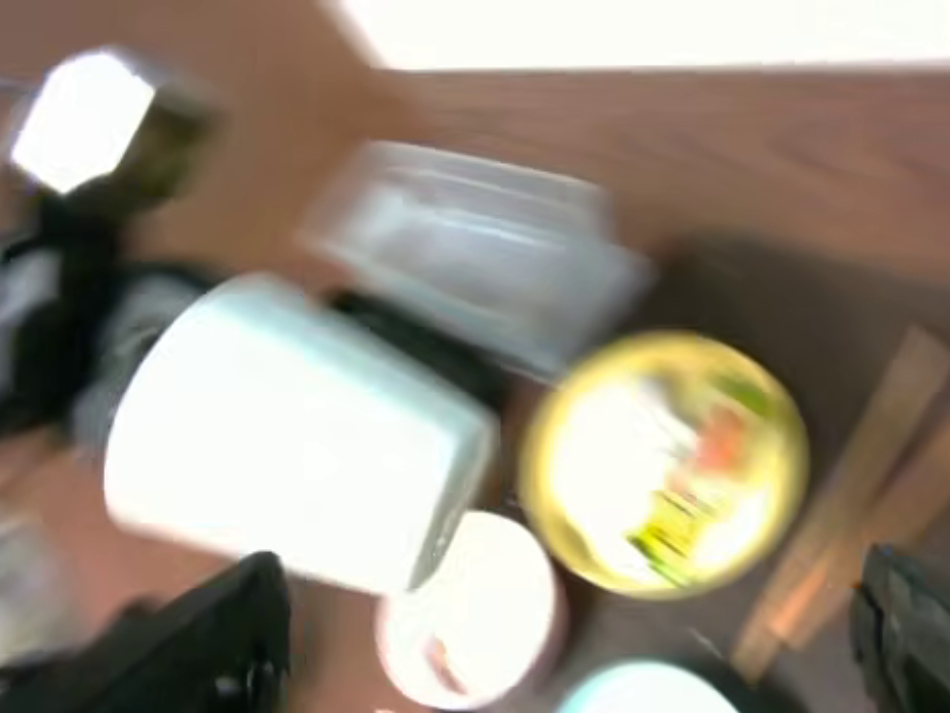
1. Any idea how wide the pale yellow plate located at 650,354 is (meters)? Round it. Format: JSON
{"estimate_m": 0.18}
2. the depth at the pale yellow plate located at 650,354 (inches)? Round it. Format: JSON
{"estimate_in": 19}
